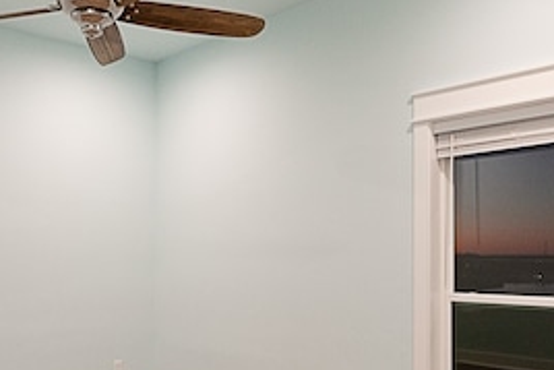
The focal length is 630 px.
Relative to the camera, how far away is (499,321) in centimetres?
374

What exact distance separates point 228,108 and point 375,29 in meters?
1.35

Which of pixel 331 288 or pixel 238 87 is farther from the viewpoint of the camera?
pixel 238 87

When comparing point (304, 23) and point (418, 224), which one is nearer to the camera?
point (418, 224)

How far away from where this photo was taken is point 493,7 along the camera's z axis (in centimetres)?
344

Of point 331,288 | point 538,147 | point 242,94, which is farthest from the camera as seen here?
point 242,94

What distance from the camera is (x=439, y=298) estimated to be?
356cm

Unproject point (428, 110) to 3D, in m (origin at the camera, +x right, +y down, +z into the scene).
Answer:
(0.81, -0.38, 3.60)

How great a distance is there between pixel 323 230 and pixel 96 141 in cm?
211

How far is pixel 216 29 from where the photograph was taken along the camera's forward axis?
2.98 metres

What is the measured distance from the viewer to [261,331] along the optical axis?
4391mm

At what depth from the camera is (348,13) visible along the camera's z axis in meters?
4.10

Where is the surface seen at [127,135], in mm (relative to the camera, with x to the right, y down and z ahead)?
(-1266, -399, 5257)

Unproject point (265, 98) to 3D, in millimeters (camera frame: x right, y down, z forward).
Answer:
(-100, -590, 4574)

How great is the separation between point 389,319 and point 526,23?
5.45 ft

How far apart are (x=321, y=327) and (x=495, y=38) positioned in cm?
191

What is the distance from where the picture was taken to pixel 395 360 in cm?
357

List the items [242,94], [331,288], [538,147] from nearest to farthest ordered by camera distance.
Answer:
[538,147]
[331,288]
[242,94]

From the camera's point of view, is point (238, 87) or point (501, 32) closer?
point (501, 32)

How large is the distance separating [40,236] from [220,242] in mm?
1369

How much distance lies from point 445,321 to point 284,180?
1.45m

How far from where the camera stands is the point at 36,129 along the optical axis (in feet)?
15.4

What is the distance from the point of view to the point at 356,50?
4023 mm
